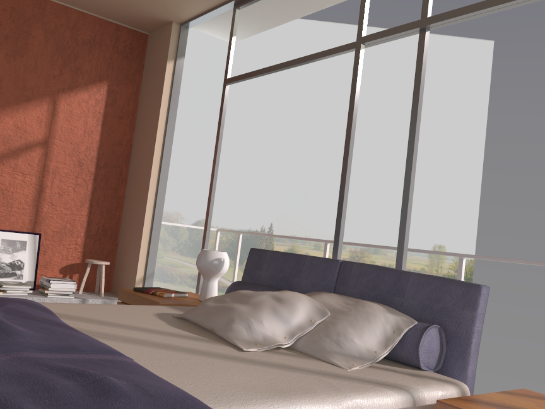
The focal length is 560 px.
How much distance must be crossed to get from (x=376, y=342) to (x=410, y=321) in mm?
173

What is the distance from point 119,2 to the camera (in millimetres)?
5499

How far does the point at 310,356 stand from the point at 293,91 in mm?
21342

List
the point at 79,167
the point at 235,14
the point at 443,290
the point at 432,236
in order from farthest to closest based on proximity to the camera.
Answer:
1. the point at 432,236
2. the point at 79,167
3. the point at 235,14
4. the point at 443,290

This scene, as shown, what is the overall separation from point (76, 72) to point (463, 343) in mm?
4903

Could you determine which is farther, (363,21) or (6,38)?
(6,38)

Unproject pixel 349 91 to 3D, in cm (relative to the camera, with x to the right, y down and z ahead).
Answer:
(316, -466, 2285)

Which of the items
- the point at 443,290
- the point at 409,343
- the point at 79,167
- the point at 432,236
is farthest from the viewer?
the point at 432,236

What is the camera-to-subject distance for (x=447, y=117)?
74.2 feet

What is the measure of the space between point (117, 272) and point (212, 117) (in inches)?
689

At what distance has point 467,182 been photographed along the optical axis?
22404mm

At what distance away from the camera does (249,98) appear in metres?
23.0

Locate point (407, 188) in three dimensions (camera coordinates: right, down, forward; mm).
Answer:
(789, -94, 3236)

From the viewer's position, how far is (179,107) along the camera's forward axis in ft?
75.7

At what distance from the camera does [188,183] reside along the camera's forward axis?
74.8 ft

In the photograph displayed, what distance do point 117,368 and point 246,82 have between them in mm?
22071

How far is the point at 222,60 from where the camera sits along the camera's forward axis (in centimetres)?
2314

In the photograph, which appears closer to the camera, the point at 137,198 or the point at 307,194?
the point at 137,198

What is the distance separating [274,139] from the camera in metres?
22.8

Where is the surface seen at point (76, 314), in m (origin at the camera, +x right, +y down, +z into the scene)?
(-0.91, 0.51, 2.64)

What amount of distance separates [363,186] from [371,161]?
3.59 ft

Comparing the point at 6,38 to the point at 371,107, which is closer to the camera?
the point at 6,38

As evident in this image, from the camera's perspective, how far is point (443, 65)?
74.8 ft
